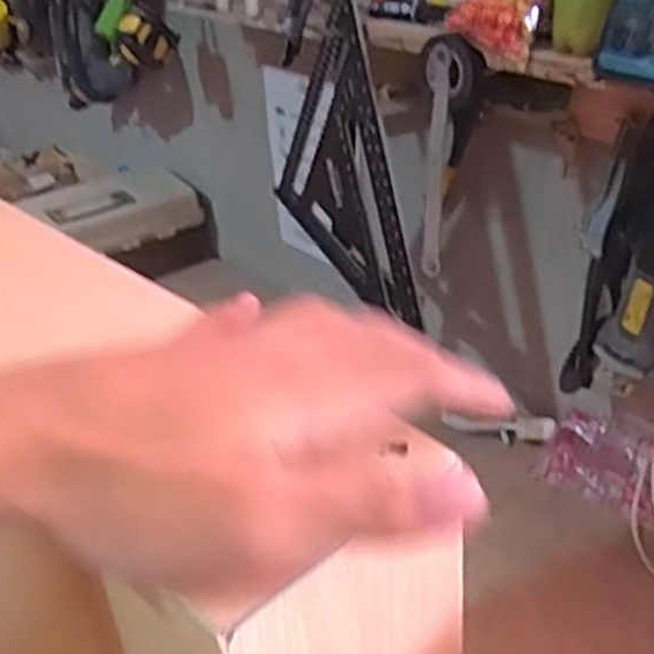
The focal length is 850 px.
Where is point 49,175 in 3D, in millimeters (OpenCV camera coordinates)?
(-642, -351, 1998)

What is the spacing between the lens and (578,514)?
966mm

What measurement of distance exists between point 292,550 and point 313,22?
33.30 inches

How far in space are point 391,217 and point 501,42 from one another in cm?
24.2

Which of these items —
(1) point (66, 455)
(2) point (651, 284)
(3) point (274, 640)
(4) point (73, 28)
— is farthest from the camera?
(4) point (73, 28)

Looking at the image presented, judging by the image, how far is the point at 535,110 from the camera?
89.4 centimetres

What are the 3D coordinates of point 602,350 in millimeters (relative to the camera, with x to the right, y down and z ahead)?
(293, 25, 890)

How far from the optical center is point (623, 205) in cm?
82.9

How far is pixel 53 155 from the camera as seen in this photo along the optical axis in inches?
80.98

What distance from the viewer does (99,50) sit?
1424 millimetres

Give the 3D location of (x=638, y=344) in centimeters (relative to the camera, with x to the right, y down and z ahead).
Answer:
(31.9, 1.8, 85.6)

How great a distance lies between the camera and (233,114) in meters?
1.432

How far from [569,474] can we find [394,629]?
2.499 ft

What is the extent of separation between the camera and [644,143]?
0.781 meters

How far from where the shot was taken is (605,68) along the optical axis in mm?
637

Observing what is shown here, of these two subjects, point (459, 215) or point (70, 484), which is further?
point (459, 215)

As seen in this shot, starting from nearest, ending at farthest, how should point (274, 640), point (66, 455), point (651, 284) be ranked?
point (66, 455) → point (274, 640) → point (651, 284)

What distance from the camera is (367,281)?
96.9cm

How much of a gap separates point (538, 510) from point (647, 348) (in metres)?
0.247

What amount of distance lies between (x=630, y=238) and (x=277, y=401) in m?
0.670

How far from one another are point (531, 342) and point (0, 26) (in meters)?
1.286

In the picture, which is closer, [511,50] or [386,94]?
[511,50]

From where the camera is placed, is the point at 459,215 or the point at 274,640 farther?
the point at 459,215
